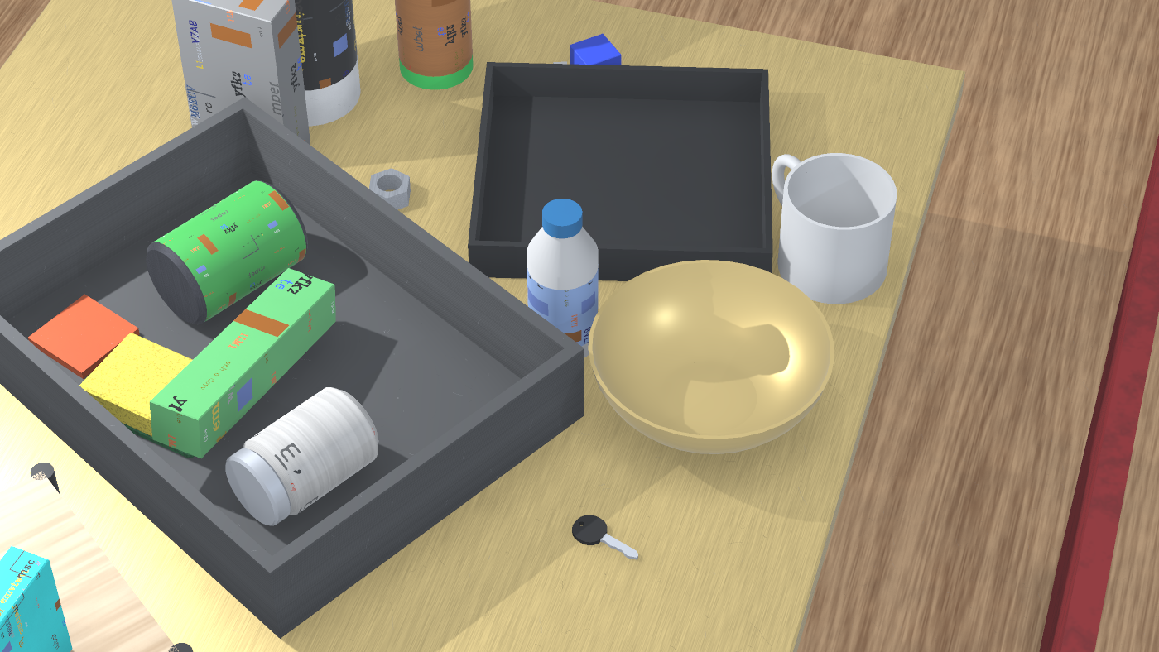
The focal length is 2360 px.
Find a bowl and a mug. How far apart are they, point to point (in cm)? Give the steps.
Bowl: pixel (710, 355), depth ≈ 183.9 cm
Mug: pixel (834, 202), depth ≈ 192.1 cm
Offset in the image plane ≈ 16.3 cm
Depth offset = 192.1 − 183.9 = 8.2 cm
Straight-line distance = √(offset in the image plane² + depth offset²) = √(16.3² + 8.2²) = 18.2 cm
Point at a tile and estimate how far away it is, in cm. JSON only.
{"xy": [82, 335], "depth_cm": 184.7}
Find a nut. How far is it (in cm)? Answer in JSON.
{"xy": [391, 183], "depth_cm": 197.2}
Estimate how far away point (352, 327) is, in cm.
186.3
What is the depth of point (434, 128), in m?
2.03
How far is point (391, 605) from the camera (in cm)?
167.7
